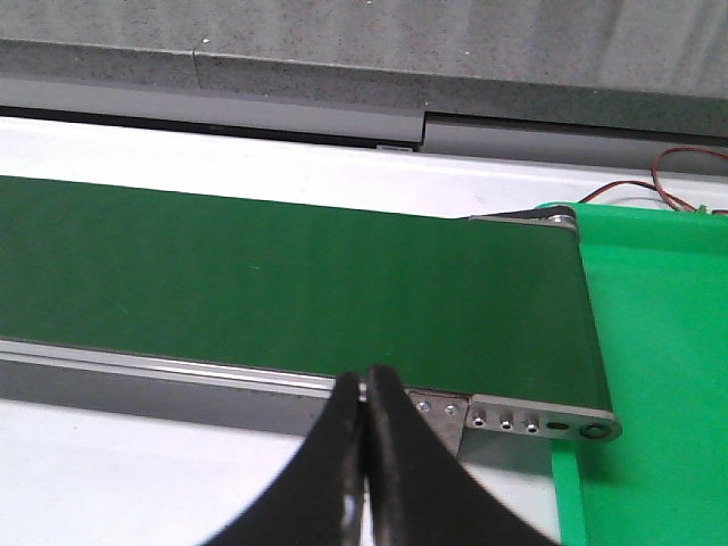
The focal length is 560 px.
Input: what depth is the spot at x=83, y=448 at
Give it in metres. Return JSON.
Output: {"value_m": 0.36}
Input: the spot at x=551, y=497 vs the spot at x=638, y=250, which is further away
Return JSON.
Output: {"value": "spot at x=638, y=250"}
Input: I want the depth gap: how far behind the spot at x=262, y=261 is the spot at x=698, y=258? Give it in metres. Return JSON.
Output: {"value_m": 0.10}
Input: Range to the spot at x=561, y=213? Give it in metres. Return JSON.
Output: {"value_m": 0.42}
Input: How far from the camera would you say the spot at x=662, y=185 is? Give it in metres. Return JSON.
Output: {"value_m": 0.56}
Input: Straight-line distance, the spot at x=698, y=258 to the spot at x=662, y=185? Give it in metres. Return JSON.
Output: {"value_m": 0.11}
